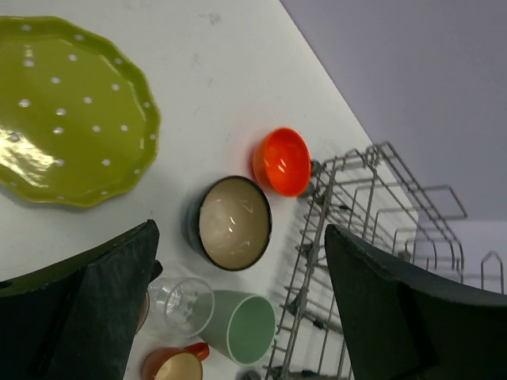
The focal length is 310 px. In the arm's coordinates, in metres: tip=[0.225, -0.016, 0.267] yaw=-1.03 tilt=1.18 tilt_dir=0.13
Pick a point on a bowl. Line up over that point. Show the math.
Bowl: at (280, 161)
Where the gripper would land: (82, 228)
Error right in the picture: about 0.291 m
Error up in the picture: about 0.117 m
Picture right, in the arm's axes = (cos(yaw), sin(yaw)) = (cos(-1.03), sin(-1.03)) = (0.515, -0.857)
Picture up, in the arm's axes = (-sin(yaw), cos(yaw)) = (0.857, 0.515)
Move = error right * picture right + error up * picture up = 0.291 * (0.515, -0.857) + 0.117 * (0.857, 0.515) = (0.250, -0.189) m
New position = tip + move = (0.225, -0.016) + (0.250, -0.189) = (0.475, -0.205) m
Distance to move = sqrt(0.250^2 + (-0.189)^2) = 0.313 m
Already lined up (within 0.02 m)? 0.313 >= 0.02, so no
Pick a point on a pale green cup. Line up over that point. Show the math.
Pale green cup: at (240, 328)
Where the gripper would land: (82, 228)
Error right in the picture: about 0.184 m
Error up in the picture: about -0.128 m
Picture right, in the arm's axes = (cos(yaw), sin(yaw)) = (cos(-1.03), sin(-1.03)) = (0.515, -0.857)
Picture up, in the arm's axes = (-sin(yaw), cos(yaw)) = (0.857, 0.515)
Move = error right * picture right + error up * picture up = 0.184 * (0.515, -0.857) + (-0.128) * (0.857, 0.515) = (-0.015, -0.224) m
New position = tip + move = (0.225, -0.016) + (-0.015, -0.224) = (0.210, -0.240) m
Distance to move = sqrt((-0.015)^2 + (-0.224)^2) = 0.225 m
Already lined up (within 0.02 m)? 0.225 >= 0.02, so no
